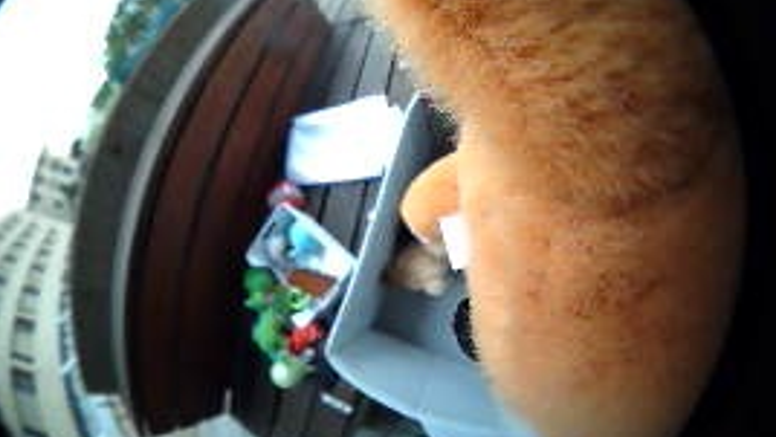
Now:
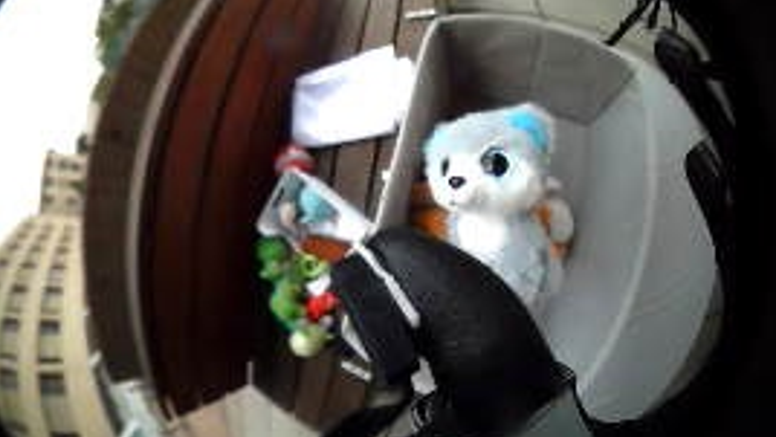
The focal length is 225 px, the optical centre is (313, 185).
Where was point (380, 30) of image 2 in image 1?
[375, 78]
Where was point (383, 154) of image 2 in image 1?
[370, 195]
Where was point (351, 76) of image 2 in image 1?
[345, 121]
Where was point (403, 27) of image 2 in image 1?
[396, 78]
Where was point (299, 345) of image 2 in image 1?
[280, 377]
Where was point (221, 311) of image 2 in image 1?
[203, 336]
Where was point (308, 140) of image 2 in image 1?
[301, 178]
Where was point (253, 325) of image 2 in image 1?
[234, 352]
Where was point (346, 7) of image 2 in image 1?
[345, 52]
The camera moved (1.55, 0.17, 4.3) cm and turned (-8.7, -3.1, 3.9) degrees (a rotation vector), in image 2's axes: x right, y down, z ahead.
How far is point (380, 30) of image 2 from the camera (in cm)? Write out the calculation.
Same point in image 1: (375, 78)
Lens distortion: too large to triangulate
Estimated depth ≈ 82.5 cm
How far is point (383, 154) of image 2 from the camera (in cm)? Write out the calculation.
Same point in image 1: (370, 195)
Lens distortion: small
With the camera's turn undone = (370, 195) rotated by (8.7, 3.1, -3.9) degrees = (383, 156)
Shift in y = 156 - 154 = 2 px, too small to triangulate
Estimated depth ≈ 74.5 cm
